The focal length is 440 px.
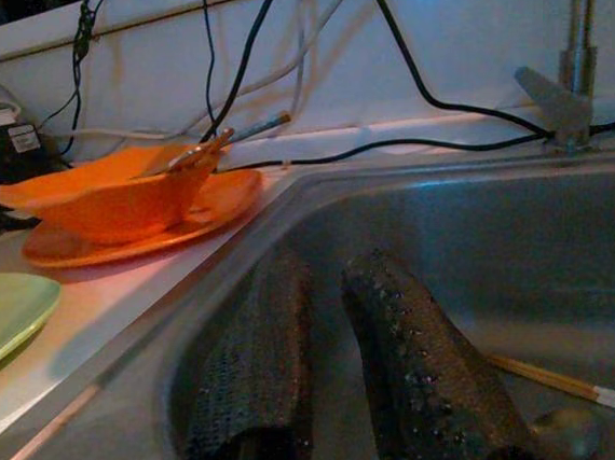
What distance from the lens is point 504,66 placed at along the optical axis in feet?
1.398

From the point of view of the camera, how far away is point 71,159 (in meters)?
0.644

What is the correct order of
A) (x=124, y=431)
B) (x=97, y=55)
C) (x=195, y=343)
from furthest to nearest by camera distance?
1. (x=97, y=55)
2. (x=195, y=343)
3. (x=124, y=431)

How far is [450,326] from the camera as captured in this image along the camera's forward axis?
7.0 cm

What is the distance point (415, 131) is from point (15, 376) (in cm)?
41.4

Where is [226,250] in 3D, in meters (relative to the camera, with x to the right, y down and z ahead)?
(-0.061, 0.015, 0.322)

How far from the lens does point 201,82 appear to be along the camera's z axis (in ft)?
1.716

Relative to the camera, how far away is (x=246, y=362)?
62 millimetres

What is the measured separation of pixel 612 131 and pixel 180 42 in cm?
47.3

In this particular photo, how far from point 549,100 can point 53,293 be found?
40.4 cm

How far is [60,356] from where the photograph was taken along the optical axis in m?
0.225

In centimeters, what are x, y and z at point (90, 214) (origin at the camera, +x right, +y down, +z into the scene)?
(-16.1, -1.1, 31.5)

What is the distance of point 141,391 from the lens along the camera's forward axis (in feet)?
0.607

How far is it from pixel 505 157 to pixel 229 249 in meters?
0.281

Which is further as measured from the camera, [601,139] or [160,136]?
[160,136]

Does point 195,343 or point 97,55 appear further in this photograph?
point 97,55

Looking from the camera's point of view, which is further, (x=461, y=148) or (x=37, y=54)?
(x=37, y=54)

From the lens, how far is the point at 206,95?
1.726 ft

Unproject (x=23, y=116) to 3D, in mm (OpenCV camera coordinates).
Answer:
(-439, -175, 653)

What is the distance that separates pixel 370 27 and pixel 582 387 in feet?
1.296

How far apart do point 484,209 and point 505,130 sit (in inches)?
4.04

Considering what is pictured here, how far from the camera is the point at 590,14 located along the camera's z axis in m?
0.358

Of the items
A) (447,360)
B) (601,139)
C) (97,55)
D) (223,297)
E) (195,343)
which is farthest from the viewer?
(97,55)
